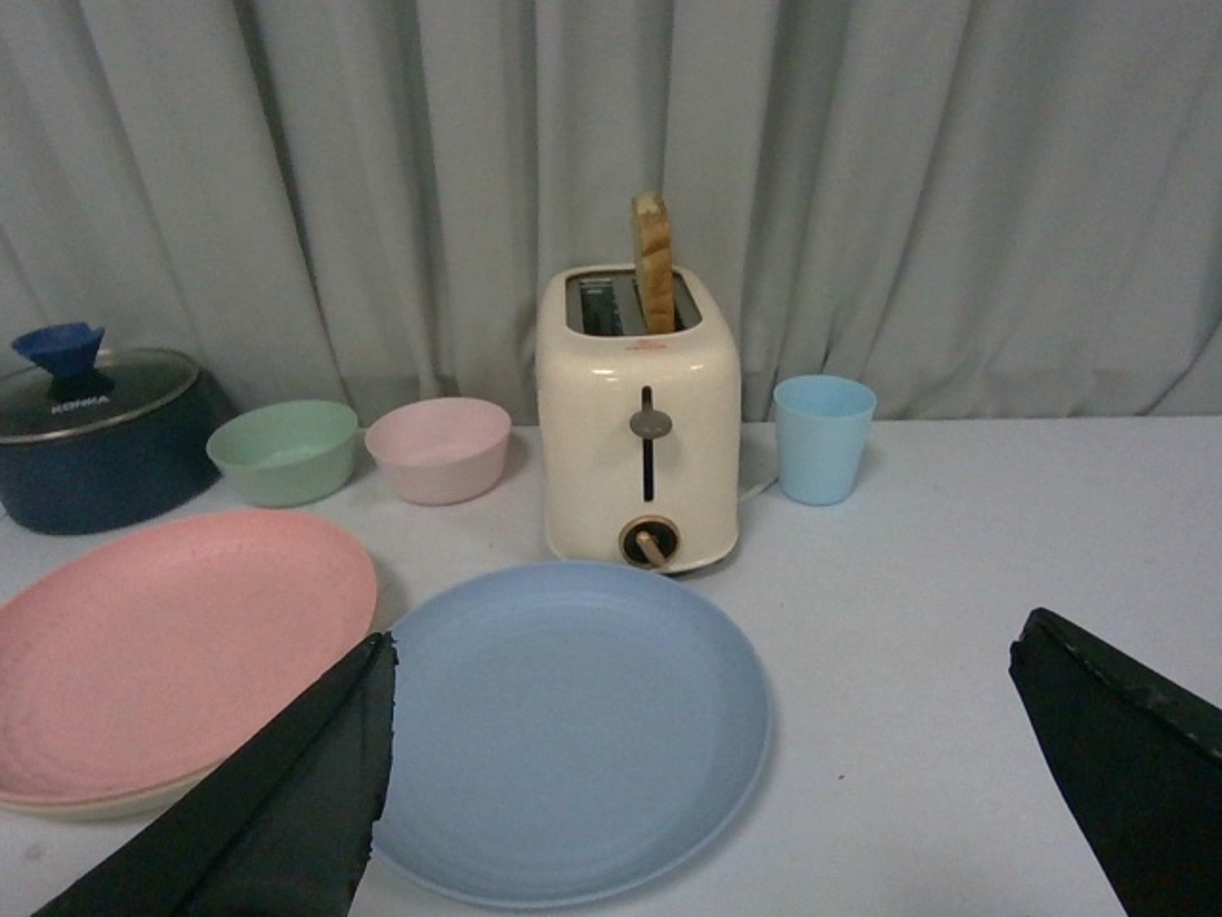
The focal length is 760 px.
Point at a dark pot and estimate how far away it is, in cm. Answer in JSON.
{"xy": [104, 444], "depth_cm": 56.2}
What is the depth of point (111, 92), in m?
0.541
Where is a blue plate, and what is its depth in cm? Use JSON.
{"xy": [583, 711], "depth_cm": 42.2}
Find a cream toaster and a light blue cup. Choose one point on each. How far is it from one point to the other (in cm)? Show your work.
Cream toaster: pixel (638, 405), depth ≈ 44.7 cm
Light blue cup: pixel (816, 447), depth ≈ 56.7 cm
Difference in the image plane ≈ 13.8 cm
Depth difference = 56.7 − 44.7 = 12.0 cm
Straight-line distance = √(difference in the image plane² + depth difference²) = √(13.8² + 12.0²) = 18.3 cm
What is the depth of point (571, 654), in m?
0.459
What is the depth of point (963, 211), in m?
0.597
